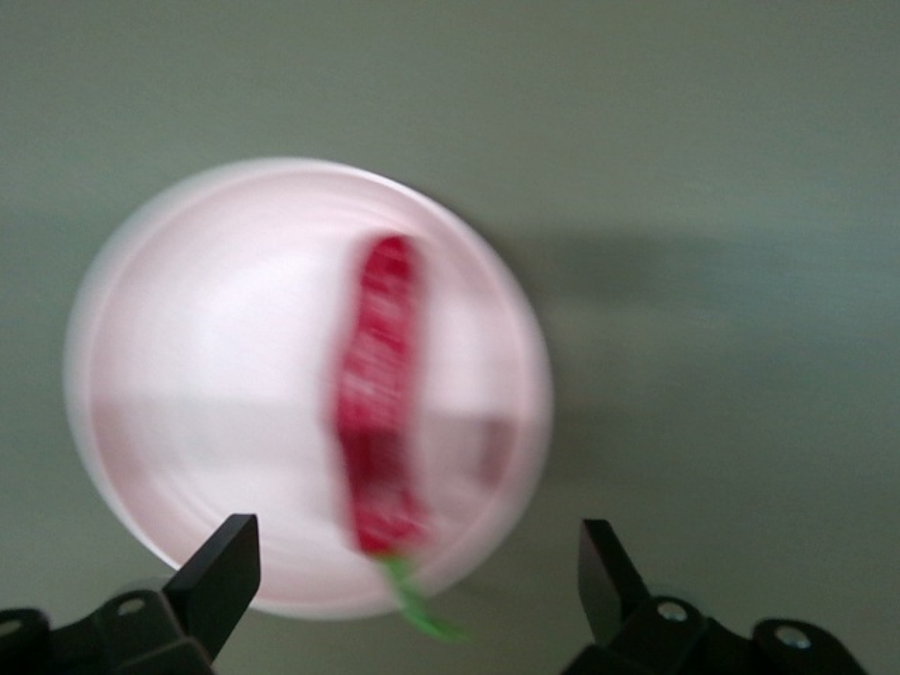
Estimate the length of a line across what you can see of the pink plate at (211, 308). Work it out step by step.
True size ≈ 23.1 cm
Edges: (87, 275), (528, 496)
Size in the image = √((528 − 87)² + (496 − 275)²) = 493 px
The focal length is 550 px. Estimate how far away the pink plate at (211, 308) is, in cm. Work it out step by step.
Depth = focal length × true size / size in the image = 550 × 23.1 / 493 = 25.8 cm
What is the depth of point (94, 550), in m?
0.27
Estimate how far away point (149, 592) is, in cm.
11.0
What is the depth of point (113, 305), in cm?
23.0
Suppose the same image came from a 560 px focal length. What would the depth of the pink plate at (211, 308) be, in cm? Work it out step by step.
Depth = focal length × true size / size in the image = 560 × 23.1 / 493 = 26.2 cm
